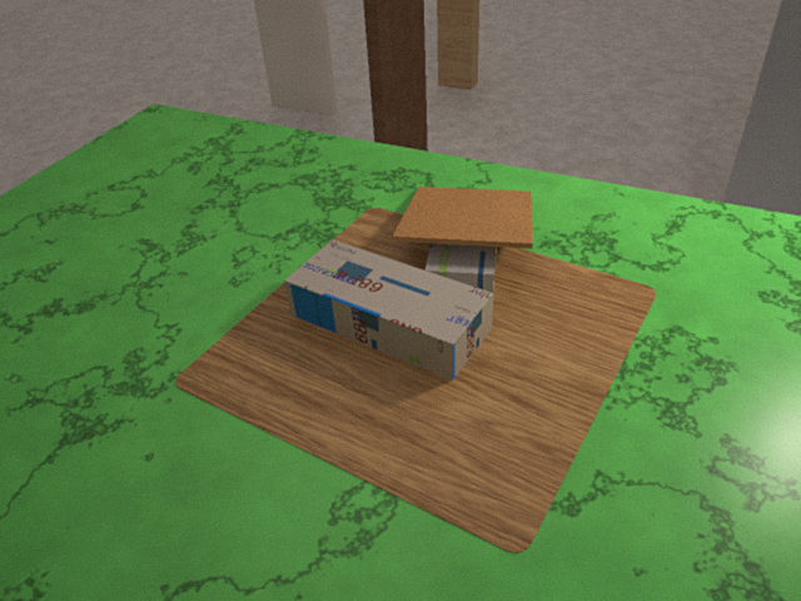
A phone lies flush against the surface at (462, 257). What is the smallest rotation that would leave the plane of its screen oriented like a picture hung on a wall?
90 degrees

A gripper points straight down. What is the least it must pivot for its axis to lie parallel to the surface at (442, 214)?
75 degrees

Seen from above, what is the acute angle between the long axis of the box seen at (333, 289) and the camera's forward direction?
56 degrees

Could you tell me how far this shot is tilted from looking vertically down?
50 degrees

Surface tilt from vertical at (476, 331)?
0 degrees

